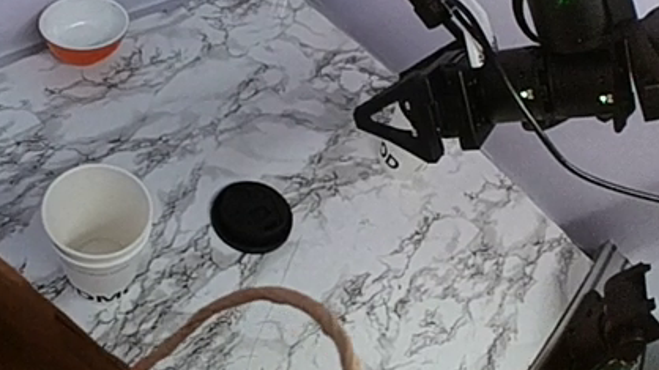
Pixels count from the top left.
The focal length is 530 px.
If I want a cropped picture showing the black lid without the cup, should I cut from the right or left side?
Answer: left
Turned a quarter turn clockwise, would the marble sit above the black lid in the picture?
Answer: no
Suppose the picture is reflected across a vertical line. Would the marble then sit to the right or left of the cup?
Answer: left
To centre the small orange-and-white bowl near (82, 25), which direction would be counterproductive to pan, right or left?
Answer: right
